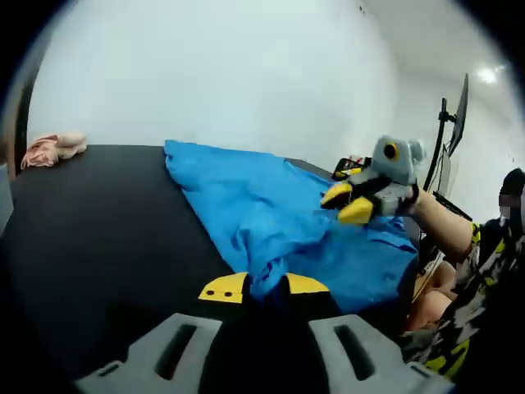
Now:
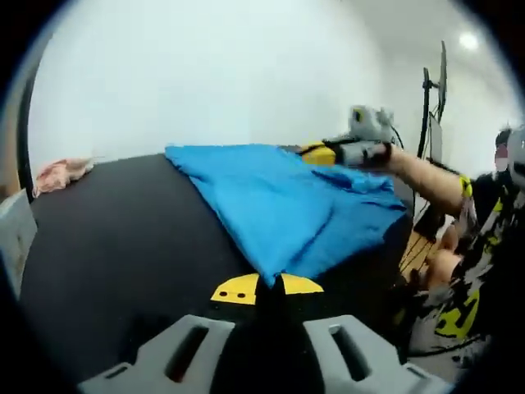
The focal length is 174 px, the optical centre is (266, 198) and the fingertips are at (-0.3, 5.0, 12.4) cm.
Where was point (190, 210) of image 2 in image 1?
[177, 213]
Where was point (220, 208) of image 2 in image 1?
[208, 216]
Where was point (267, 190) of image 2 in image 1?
[263, 205]
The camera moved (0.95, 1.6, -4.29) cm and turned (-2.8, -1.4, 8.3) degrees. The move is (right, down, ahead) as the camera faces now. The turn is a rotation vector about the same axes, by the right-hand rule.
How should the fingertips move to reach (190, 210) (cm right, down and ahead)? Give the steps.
Same point in image 1: (177, 213)
Lens distortion: too large to triangulate
Depth ~ 20.4 cm
Right of the camera ~ -9.5 cm
Down from the camera ~ 1.5 cm
From the fingertips = (right, down, depth) - fingertips = (-9.5, 1.5, 20.4) - (-0.3, 5.0, 12.4) = (-9.2, -3.5, 8.0) cm
Between the fingers? no
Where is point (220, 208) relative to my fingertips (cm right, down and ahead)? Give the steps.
Same point in image 1: (208, 216)
Lens distortion: small
With the camera's turn undone = (208, 216) rotated by (2.8, 1.4, -8.3) degrees = (215, 215)
Shift in y = 215 - 208 = 7 px, too small to triangulate
Depth ~ 20.1 cm
Right of the camera ~ -5.5 cm
Down from the camera ~ 1.1 cm
From the fingertips = (right, down, depth) - fingertips = (-5.5, 1.1, 20.1) - (-0.3, 5.0, 12.4) = (-5.2, -3.9, 7.7) cm
Between the fingers? no
